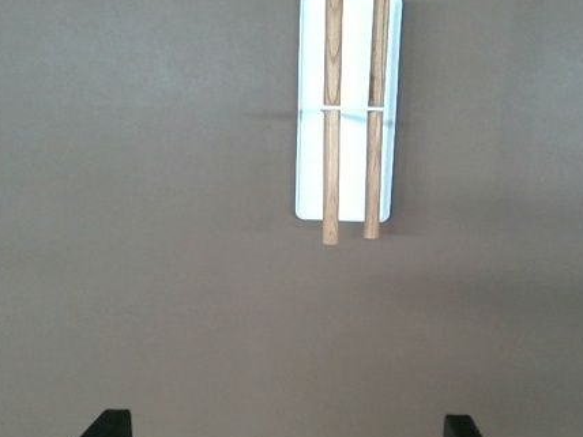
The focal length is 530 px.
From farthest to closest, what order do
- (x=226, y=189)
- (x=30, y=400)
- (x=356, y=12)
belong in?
1. (x=30, y=400)
2. (x=226, y=189)
3. (x=356, y=12)

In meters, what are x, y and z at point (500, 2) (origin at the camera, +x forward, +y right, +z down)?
(0.550, 0.219, -0.226)

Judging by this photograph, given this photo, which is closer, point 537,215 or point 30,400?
point 537,215

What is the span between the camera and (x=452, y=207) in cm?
58.9

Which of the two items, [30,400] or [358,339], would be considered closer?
[358,339]

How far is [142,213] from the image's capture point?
61.9cm

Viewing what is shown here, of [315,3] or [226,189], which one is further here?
[226,189]

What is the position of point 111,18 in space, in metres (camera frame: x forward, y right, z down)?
(0.586, -0.192, -0.214)

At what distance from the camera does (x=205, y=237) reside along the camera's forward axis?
618mm

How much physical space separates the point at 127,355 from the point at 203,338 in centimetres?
9.9

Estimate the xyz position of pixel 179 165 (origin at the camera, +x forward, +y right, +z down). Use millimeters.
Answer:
(606, -126, -59)

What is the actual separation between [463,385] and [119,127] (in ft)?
1.653

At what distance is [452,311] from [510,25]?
321 mm

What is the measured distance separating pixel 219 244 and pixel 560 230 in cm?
39.0

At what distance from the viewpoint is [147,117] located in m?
0.600

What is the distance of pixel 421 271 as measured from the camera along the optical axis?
60.3cm

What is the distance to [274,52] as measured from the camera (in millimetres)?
577

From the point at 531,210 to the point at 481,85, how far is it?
5.94 inches

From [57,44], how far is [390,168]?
15.21 inches

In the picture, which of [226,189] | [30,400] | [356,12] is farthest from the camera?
[30,400]

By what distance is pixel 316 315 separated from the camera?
0.622m

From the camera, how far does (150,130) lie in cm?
60.2

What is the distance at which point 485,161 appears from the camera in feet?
1.894
